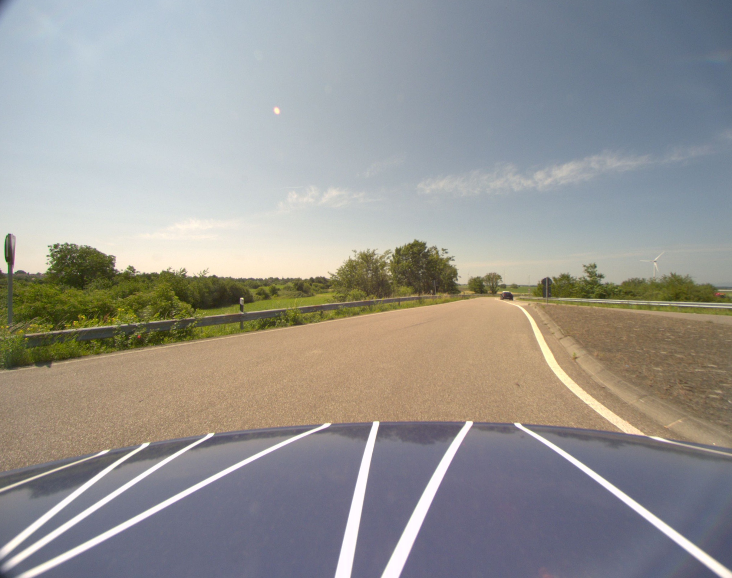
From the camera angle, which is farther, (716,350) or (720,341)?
(720,341)

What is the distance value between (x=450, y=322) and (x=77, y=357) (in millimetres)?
11048

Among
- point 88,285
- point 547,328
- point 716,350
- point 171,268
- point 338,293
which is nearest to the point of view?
point 716,350

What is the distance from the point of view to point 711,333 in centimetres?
690

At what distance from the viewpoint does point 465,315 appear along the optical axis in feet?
45.4

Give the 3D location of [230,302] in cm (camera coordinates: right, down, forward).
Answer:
(-3450, 348, 7204)

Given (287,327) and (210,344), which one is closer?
(210,344)

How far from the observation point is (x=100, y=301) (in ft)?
33.8

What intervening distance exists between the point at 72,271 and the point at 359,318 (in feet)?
224

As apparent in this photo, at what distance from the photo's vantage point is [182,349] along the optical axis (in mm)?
7559

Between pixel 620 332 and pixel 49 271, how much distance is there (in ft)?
268

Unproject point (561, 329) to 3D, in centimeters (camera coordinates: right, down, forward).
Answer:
(612, 127, 837)

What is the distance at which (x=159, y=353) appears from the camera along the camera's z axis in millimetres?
7148

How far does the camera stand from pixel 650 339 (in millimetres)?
6479

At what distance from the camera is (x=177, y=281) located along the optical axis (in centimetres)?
5514

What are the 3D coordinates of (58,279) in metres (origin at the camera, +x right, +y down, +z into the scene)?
(-63.24, -2.11, 59.53)

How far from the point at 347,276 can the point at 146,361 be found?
61.7 ft

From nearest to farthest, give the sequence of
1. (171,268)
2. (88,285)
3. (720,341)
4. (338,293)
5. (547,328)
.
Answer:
(720,341)
(547,328)
(338,293)
(171,268)
(88,285)

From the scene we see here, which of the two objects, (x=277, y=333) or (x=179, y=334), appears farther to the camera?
(x=277, y=333)

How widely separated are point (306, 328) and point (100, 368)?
18.5 feet

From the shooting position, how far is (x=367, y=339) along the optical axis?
805 centimetres

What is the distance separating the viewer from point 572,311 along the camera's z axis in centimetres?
1353

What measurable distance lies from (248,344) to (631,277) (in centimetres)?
10478
